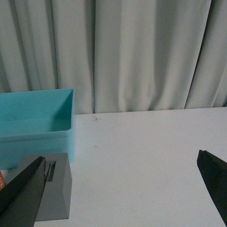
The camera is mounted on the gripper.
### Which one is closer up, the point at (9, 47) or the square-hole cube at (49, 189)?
Pretty sure it's the square-hole cube at (49, 189).

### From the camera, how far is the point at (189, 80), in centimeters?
Maybe 61.7 cm.

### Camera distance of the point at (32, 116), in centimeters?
Its depth is about 59.9 cm.

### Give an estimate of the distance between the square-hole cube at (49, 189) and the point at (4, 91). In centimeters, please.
42.9 cm or so.

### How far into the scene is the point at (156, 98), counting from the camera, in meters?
Around 0.658 m.

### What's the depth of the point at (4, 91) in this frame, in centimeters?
Around 57.8 cm.

